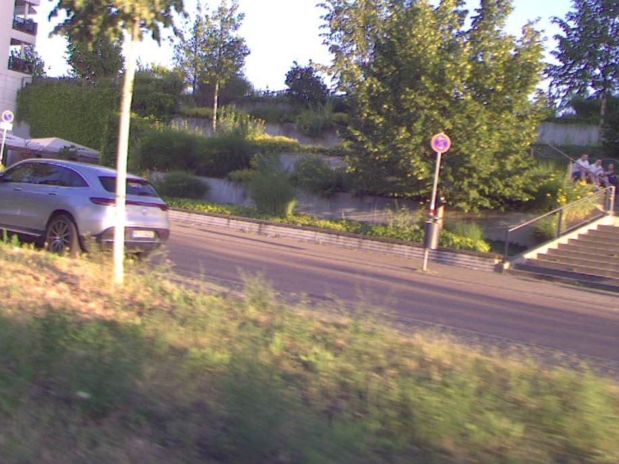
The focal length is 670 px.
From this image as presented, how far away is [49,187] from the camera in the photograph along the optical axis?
11.4 metres

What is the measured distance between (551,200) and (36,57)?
61.1m

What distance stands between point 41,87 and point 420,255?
3786cm

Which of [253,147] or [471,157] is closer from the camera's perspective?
[471,157]

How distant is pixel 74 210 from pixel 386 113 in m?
9.90

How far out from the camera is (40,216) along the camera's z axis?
37.4ft

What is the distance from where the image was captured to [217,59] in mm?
29603

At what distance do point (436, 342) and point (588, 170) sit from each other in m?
16.1

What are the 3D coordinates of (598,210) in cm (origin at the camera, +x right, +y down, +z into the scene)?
(837, -62, 1944)

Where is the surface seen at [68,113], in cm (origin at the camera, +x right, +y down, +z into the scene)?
(-1652, -785, 4555)

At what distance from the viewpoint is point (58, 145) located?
40232 millimetres

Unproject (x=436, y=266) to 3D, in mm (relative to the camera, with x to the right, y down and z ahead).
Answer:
(3316, 858, 17576)

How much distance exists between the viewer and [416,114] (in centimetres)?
1759

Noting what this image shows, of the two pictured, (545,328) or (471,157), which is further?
(471,157)

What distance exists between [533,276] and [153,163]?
1655cm

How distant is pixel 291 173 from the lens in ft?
81.6

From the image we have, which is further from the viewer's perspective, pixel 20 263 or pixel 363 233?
pixel 363 233

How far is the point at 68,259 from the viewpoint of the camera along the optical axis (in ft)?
32.5

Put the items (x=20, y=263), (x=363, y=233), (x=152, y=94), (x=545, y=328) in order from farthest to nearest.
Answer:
(x=152, y=94) → (x=363, y=233) → (x=545, y=328) → (x=20, y=263)

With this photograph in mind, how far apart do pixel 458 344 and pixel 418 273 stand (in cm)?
756

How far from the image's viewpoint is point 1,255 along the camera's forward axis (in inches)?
376

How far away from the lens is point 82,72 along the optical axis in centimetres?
4826

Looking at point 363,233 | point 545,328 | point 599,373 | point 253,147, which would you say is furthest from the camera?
point 253,147
